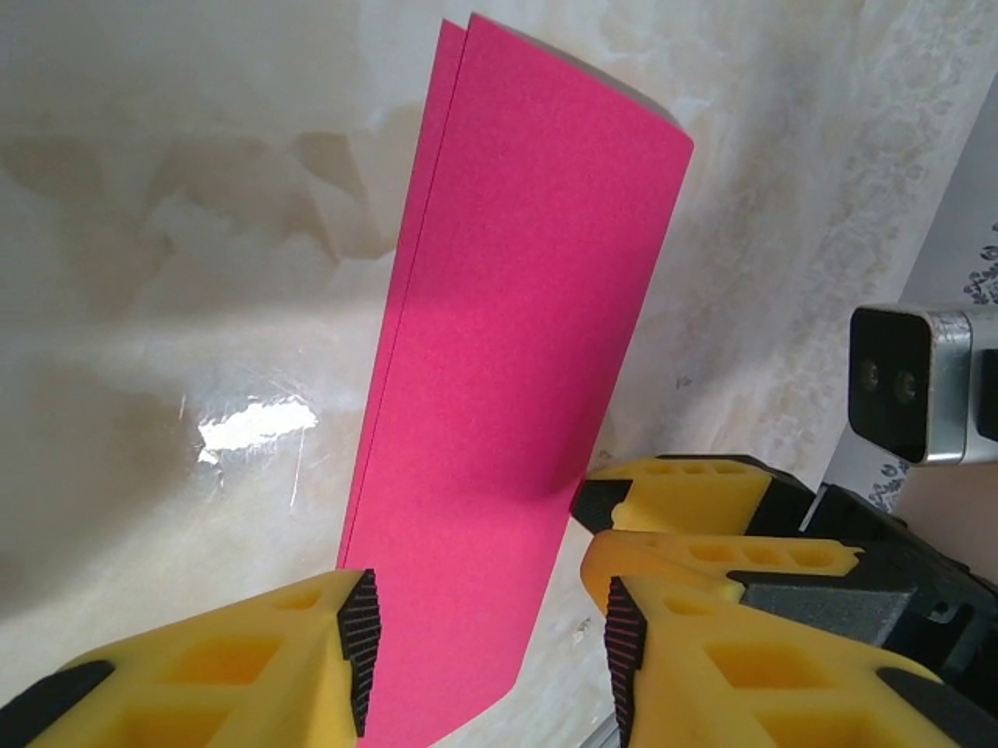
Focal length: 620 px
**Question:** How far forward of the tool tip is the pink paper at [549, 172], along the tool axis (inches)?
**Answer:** Roughly 2.8 in.

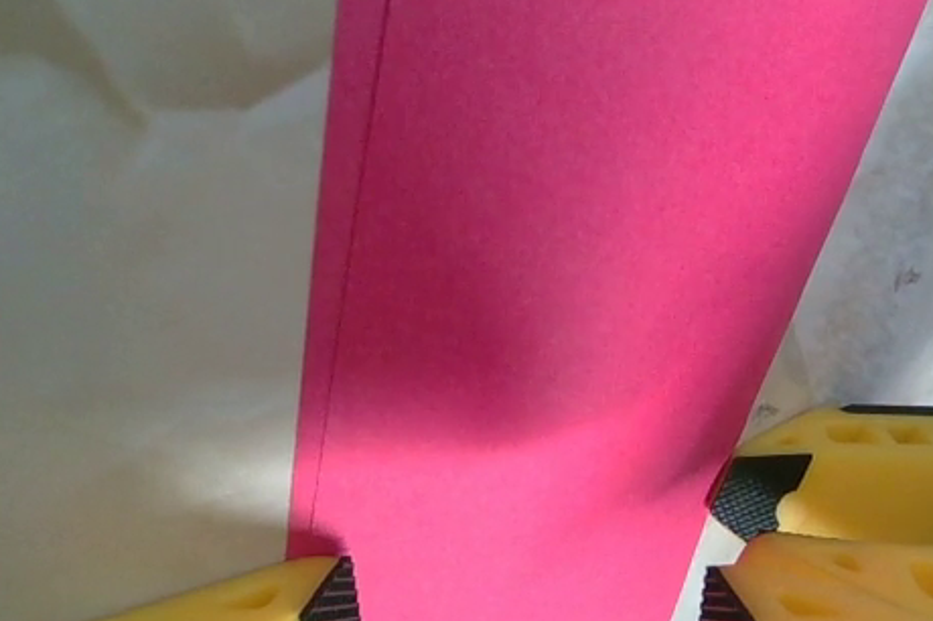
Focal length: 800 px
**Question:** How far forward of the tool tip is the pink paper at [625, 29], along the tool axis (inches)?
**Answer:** Roughly 0.8 in.

